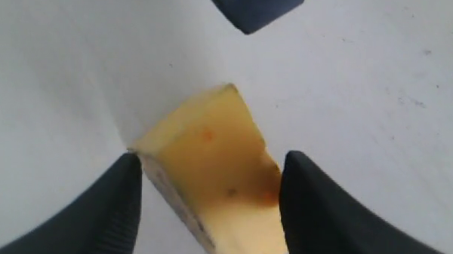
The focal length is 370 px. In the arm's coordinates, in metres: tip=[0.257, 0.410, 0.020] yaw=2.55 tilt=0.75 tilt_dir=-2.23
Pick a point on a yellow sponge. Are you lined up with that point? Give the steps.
Yellow sponge: at (212, 142)
Going straight down, the gripper lands at: (213, 178)
Offset right in the image ≈ -0.001 m
Offset up in the image ≈ 0.009 m
Image right, in the arm's axes = (cos(yaw), sin(yaw)) = (cos(2.55), sin(2.55)) = (-0.830, 0.558)
Image up, in the arm's axes = (-sin(yaw), cos(yaw)) = (-0.558, -0.830)
Move = offset right × image right + offset up × image up = -0.001 × (-0.830, 0.558) + 0.009 × (-0.558, -0.830) = (-0.004, -0.008) m
Target = tip + move = (0.257, 0.410) + (-0.004, -0.008) = (0.253, 0.402) m
Length of the move = √((-0.004)² + (-0.008)²) = 0.009 m
Lined up (within 0.02 m)? 0.009 < 0.02, so yes
